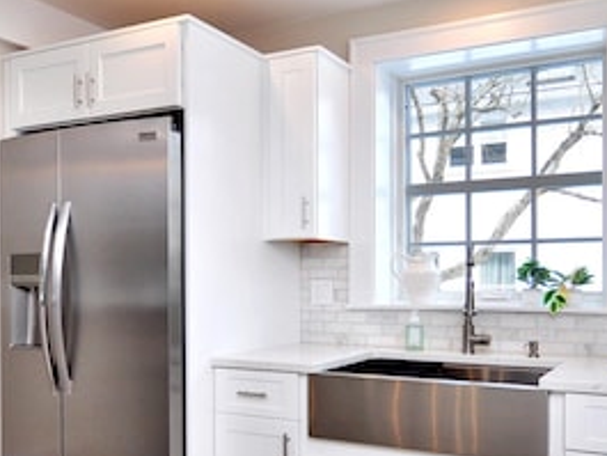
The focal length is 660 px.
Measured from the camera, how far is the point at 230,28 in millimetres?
3518

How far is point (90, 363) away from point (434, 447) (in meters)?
1.37

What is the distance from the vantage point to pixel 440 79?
316 cm

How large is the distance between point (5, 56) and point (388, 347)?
2.08 meters

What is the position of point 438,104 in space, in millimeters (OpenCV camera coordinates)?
(668, -591, 3182)

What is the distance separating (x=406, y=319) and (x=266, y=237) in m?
0.73

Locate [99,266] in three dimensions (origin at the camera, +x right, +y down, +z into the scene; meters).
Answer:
(-0.76, 0.16, 2.63)

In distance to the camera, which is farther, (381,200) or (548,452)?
(381,200)

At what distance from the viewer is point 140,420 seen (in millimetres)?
2501

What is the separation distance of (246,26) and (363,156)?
0.97 metres

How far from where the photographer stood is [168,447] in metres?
2.44

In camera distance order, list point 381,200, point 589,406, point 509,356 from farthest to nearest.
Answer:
point 381,200 → point 509,356 → point 589,406

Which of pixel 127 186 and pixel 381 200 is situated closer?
pixel 127 186

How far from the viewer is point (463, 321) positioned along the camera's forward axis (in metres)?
2.74

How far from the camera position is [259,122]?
9.77 ft

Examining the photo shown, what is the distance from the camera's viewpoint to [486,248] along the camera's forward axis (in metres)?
2.95

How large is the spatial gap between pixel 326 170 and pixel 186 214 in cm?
69

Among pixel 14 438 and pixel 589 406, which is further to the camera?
pixel 14 438

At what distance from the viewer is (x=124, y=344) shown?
2.56m

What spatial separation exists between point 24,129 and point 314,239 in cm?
131

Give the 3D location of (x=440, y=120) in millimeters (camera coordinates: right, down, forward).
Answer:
(678, -514, 3171)

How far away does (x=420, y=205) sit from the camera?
3.17m

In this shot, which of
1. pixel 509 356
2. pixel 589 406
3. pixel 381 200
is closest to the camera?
pixel 589 406
